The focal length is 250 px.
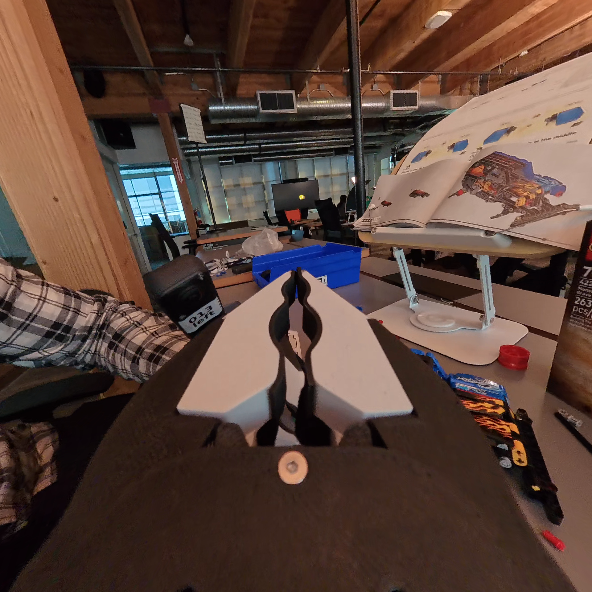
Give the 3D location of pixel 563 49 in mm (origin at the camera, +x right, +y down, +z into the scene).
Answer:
(4637, -4274, 4301)

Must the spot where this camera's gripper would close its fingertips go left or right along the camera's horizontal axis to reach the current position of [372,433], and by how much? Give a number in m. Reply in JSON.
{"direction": "right", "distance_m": 0.018}

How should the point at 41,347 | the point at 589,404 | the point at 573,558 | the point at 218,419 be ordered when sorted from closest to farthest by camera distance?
the point at 218,419 → the point at 573,558 → the point at 589,404 → the point at 41,347

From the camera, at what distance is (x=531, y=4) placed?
3.310 meters

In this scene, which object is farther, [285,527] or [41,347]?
[41,347]

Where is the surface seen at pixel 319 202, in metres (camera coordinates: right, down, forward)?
(0.277, -1.104, 2.921)

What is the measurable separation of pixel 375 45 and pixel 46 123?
219.65 inches

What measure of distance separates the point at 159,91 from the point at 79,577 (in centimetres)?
573.7

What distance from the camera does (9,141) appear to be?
56.4 cm

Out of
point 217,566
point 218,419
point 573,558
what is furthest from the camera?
point 573,558

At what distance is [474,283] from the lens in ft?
2.032

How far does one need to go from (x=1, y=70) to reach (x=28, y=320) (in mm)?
629

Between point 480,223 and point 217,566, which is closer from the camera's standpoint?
point 217,566

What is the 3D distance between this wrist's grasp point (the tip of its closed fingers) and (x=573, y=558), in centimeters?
25.6

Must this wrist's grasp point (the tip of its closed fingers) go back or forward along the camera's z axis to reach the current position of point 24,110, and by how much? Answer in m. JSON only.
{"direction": "forward", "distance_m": 0.405}

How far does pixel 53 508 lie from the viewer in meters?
0.250

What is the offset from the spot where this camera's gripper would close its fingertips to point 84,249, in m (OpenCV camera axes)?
(-0.563, -0.108, 0.508)

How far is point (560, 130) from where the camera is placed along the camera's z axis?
308 mm

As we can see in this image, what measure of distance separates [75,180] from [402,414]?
2.820ft

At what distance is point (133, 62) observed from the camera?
3.744 metres

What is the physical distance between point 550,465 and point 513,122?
1.463ft

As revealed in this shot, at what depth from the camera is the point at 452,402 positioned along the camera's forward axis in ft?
0.217

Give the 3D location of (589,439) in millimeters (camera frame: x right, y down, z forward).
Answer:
(269, 132, 228)

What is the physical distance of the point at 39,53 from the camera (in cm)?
54.8

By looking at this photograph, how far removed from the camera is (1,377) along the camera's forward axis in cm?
185.7

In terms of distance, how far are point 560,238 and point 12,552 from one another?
1.944 feet

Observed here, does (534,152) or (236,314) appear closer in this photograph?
(236,314)
